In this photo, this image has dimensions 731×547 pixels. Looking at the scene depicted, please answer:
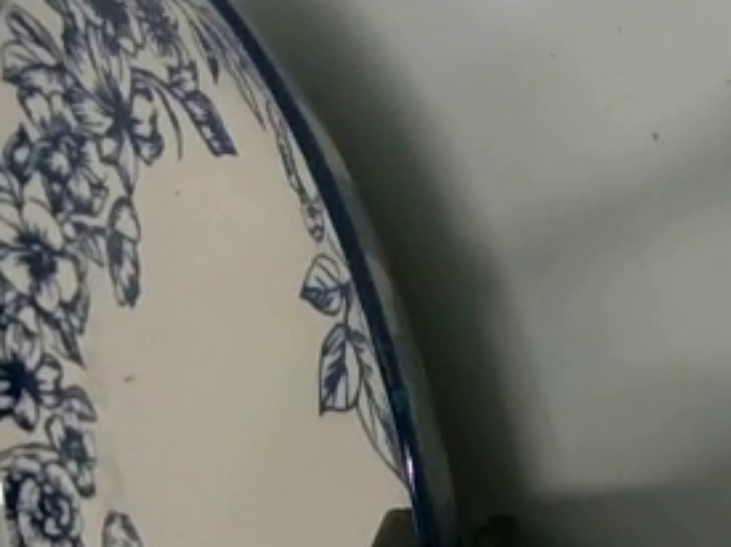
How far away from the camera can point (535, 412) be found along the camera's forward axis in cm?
13.4

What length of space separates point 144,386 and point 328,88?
0.093 metres

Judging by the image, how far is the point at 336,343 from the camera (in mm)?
162

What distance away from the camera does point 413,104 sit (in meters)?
0.149

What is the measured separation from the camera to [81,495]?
0.872ft

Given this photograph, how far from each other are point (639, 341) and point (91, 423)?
176 millimetres

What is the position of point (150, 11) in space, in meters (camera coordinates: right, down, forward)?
(-0.036, -0.044, 0.189)

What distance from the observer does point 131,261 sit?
0.226m

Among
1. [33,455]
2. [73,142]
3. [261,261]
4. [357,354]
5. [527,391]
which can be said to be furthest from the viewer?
[33,455]

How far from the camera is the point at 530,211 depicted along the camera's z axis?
0.130 metres

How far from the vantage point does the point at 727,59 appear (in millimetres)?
100

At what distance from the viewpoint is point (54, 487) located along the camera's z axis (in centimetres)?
27.2

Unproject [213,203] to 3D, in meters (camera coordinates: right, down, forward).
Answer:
(-0.026, -0.012, 0.190)

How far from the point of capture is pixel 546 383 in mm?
131

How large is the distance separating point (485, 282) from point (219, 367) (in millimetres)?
77

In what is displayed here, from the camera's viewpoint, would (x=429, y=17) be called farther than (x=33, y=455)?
No

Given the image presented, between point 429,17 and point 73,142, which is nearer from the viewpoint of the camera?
point 429,17

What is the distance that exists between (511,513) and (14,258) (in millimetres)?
167

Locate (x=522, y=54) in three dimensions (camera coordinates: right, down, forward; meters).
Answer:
(0.019, -0.026, 0.127)

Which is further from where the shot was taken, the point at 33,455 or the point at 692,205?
the point at 33,455

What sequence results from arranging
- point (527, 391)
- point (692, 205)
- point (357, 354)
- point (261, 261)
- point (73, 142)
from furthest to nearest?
point (73, 142), point (261, 261), point (357, 354), point (527, 391), point (692, 205)

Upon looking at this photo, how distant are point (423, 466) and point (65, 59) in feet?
0.440

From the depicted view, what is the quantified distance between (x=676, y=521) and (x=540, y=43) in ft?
0.188
